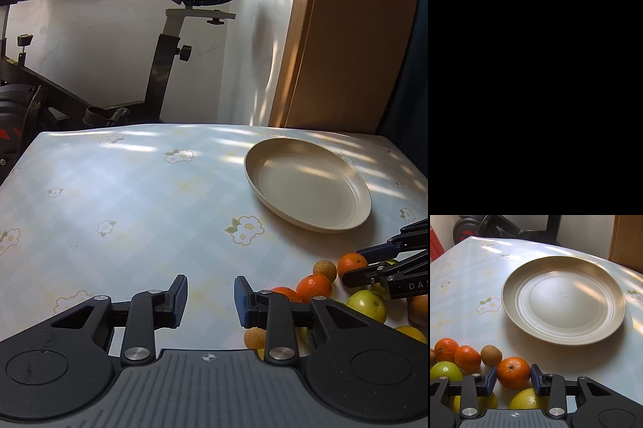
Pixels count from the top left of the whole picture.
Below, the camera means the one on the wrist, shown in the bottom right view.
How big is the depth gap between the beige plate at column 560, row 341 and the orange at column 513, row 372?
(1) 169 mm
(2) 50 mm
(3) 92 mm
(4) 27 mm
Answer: 2
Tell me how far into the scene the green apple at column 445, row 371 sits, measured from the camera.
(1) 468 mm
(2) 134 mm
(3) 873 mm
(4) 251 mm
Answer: 2
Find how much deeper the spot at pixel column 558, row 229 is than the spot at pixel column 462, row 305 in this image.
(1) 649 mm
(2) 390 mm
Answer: 2
